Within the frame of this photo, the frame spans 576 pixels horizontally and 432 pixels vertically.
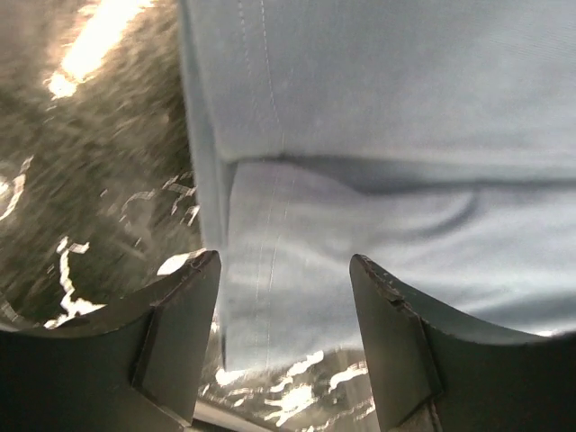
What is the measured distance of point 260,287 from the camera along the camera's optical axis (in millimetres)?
182

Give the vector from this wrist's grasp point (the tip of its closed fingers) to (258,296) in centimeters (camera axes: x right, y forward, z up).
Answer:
(-1.4, 3.6, -2.2)

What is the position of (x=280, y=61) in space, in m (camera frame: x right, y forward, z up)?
(-0.003, 0.120, 0.054)

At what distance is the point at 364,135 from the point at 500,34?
59mm

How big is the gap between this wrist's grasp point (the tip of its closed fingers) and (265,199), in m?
0.030

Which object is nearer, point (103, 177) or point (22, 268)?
point (103, 177)

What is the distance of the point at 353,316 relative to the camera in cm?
20.8

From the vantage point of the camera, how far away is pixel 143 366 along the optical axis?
0.251 feet

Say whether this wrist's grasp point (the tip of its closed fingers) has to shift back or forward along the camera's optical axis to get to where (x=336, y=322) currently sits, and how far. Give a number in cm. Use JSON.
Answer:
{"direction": "forward", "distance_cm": 6.0}

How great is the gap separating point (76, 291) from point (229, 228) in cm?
8.5

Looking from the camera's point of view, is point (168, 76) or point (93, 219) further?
point (93, 219)

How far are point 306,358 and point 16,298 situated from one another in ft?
0.531

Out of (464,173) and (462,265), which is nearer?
(464,173)

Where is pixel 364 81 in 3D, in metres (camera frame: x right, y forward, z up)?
(0.027, 0.129, 0.051)

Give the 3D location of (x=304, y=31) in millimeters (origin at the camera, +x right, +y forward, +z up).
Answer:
(5, 114, 62)

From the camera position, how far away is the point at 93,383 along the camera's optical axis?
0.058 m

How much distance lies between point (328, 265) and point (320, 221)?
0.029 metres

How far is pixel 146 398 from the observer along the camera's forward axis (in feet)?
0.257

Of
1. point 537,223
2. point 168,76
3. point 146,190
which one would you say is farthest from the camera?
point 537,223

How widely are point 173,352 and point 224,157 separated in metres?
0.076

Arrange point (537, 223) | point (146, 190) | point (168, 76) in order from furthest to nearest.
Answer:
point (537, 223), point (146, 190), point (168, 76)

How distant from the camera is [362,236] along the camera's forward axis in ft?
0.564

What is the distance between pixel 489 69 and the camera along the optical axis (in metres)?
0.133

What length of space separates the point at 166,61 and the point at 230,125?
0.030 metres

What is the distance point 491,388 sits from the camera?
0.053 meters

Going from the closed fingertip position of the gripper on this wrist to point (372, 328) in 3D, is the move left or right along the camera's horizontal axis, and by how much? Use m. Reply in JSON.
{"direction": "right", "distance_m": 0.030}

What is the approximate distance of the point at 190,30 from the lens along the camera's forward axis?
4.34 inches
